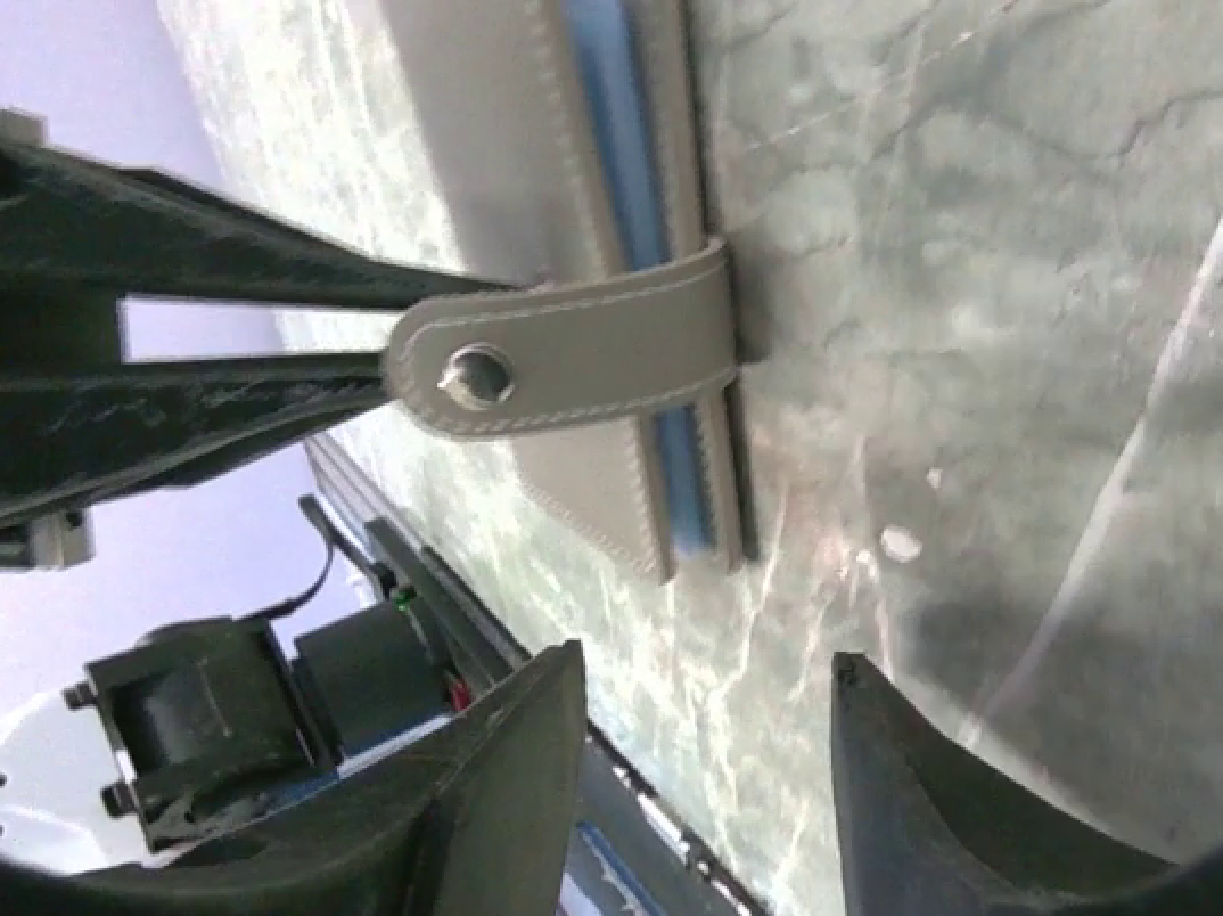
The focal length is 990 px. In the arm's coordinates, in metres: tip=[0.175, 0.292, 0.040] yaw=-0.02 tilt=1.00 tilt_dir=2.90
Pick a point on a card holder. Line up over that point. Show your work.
Card holder: at (579, 365)
Spot straight below the gripper: (852, 597)
Gap right in the picture ≈ -0.028 m
Gap up in the picture ≈ 0.038 m
Picture right, in the arm's axes = (cos(yaw), sin(yaw)) = (cos(-0.02), sin(-0.02)) = (1.000, -0.020)
Picture up, in the arm's axes = (-sin(yaw), cos(yaw)) = (0.020, 1.000)
Move = gap right × picture right + gap up × picture up = -0.028 × (1.000, -0.020) + 0.038 × (0.020, 1.000) = (-0.027, 0.039) m
Goal = tip + move = (0.175, 0.292) + (-0.027, 0.039) = (0.148, 0.331) m
Distance to move = √((-0.027)² + 0.039²) = 0.047 m
Lined up before moving (within 0.02 m)? 0.047 ≥ 0.02, so no
